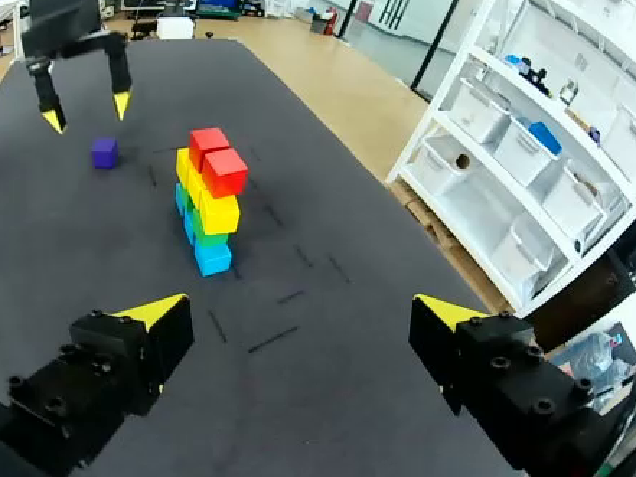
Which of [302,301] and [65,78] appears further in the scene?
[65,78]

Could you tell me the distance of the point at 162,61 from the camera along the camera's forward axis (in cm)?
54.5

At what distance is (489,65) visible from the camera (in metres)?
1.121

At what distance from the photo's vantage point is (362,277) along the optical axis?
1.242 ft

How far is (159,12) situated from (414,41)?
9.740 feet

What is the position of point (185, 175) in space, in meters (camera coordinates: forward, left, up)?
(0.279, 0.132, 0.060)

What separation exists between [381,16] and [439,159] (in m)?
2.671

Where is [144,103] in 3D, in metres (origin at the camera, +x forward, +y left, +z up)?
(0.439, 0.310, 0.231)

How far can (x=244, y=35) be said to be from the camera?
2734 millimetres

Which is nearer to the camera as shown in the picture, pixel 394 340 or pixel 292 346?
pixel 292 346

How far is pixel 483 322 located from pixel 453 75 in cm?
155.5

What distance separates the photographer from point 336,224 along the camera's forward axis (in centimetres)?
42.1

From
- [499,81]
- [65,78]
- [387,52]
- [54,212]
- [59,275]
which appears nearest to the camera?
[59,275]

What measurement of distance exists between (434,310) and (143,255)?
29.8 centimetres

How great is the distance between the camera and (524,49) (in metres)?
1.198

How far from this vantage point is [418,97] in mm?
3065

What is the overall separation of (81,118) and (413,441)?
645mm

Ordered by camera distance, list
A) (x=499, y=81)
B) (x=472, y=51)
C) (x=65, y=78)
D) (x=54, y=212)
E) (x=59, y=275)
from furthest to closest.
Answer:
1. (x=499, y=81)
2. (x=472, y=51)
3. (x=65, y=78)
4. (x=54, y=212)
5. (x=59, y=275)

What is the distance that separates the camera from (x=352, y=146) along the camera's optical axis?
1.935m

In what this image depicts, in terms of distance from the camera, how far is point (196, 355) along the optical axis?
0.255m

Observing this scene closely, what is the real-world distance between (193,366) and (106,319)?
0.204m

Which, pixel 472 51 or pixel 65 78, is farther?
pixel 472 51

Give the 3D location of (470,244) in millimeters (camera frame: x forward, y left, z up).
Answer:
(1462, -799, -52)
